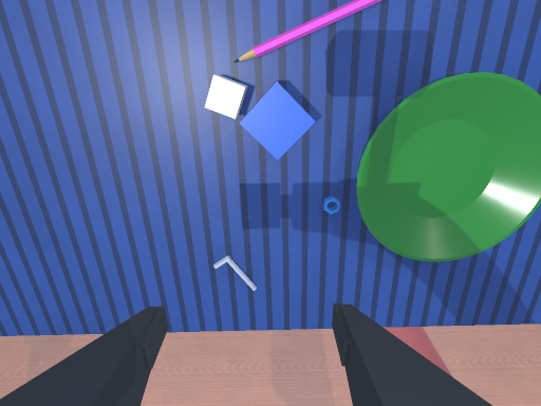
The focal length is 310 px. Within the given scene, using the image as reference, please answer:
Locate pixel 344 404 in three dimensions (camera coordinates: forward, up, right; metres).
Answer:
(0.588, -0.386, 0.143)

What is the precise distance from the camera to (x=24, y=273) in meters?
0.294

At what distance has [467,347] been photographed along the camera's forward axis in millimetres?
699

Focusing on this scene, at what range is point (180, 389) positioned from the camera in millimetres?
628

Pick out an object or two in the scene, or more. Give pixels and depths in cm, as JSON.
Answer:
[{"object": "cube", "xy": [225, 96], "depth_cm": 21.0}, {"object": "pencil", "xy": [308, 28], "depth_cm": 20.8}, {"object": "nut", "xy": [333, 208], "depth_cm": 26.3}, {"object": "hex key", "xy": [236, 269], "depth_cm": 28.5}, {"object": "plate", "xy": [453, 167], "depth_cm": 24.8}]

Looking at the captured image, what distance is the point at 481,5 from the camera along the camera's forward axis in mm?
208

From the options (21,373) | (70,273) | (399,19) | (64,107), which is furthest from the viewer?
(21,373)

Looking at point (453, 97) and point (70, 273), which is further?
point (70, 273)

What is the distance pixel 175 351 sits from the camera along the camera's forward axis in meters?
0.716

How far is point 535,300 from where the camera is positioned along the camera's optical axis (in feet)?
0.996

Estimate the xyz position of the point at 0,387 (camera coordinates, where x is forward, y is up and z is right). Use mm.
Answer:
(646, -388, -569)

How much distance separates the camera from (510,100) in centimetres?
21.6

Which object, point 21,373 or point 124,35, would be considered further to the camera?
point 21,373

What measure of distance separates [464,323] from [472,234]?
0.116 m

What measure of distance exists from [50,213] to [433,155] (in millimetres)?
328

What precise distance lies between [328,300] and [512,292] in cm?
18.0

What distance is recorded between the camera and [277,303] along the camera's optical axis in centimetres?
30.7

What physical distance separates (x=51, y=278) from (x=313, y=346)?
1.919ft
